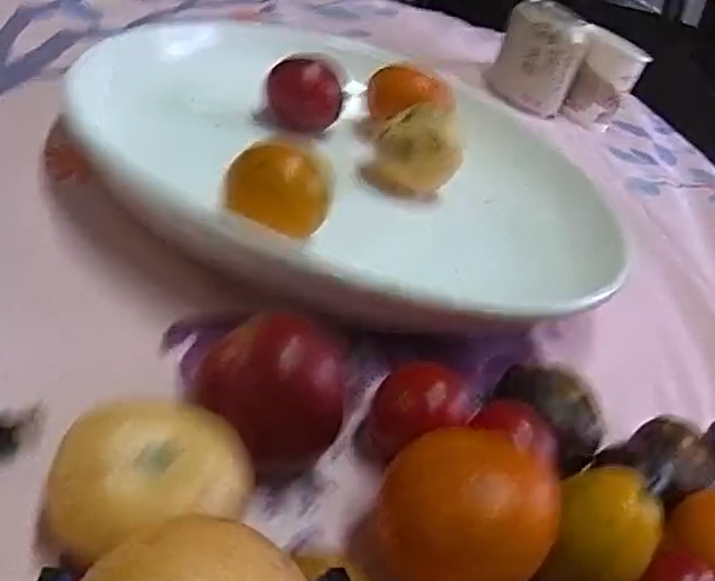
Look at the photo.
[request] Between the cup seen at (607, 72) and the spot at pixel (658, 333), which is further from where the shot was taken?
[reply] The cup seen at (607, 72)
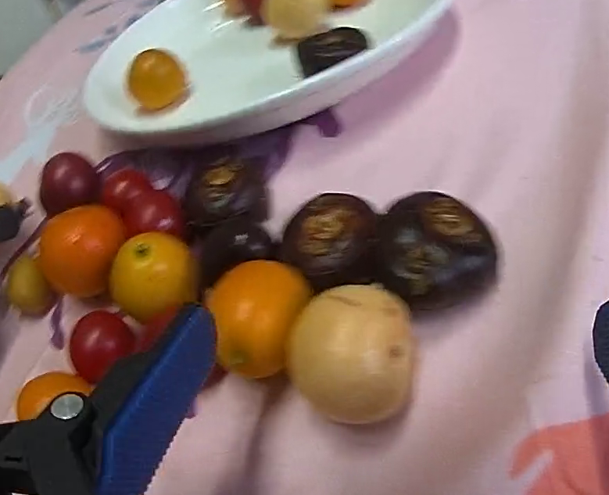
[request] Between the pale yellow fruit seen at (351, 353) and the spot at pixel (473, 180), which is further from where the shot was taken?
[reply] The spot at pixel (473, 180)
